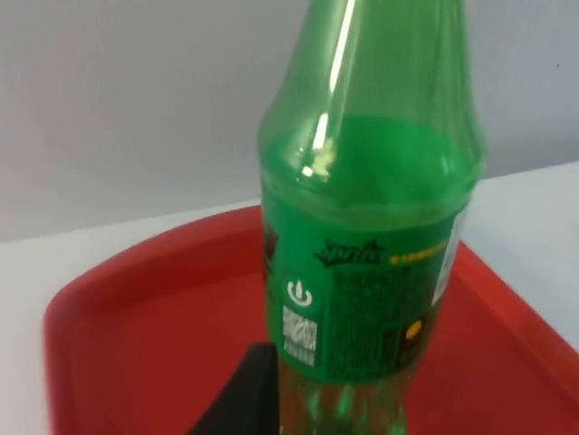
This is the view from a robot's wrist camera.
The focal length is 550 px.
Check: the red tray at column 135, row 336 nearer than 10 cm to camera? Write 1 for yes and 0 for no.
0
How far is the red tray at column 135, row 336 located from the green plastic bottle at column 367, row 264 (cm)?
20.4
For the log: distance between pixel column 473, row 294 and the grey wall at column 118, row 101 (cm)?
24.5
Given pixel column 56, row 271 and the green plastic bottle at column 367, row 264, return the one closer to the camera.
green plastic bottle at column 367, row 264
